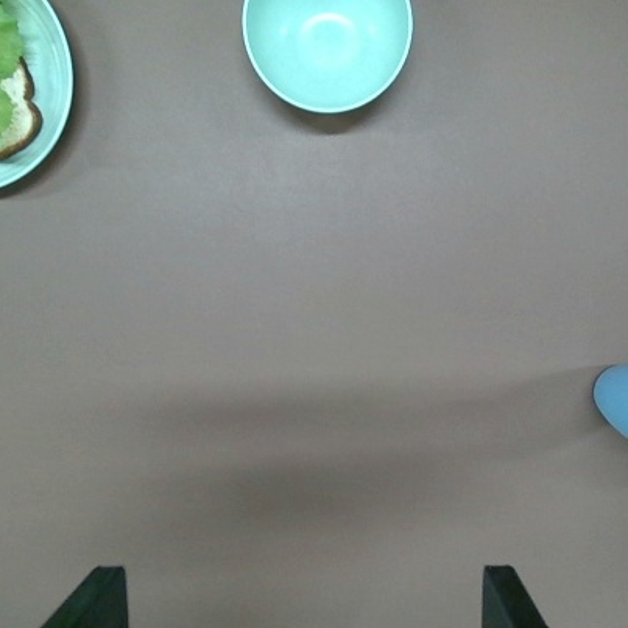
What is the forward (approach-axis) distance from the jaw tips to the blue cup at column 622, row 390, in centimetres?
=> 36.7 centimetres
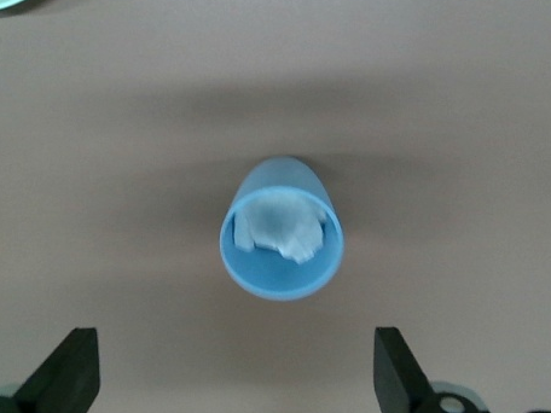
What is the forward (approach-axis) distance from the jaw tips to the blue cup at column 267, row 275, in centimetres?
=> 16.3 centimetres
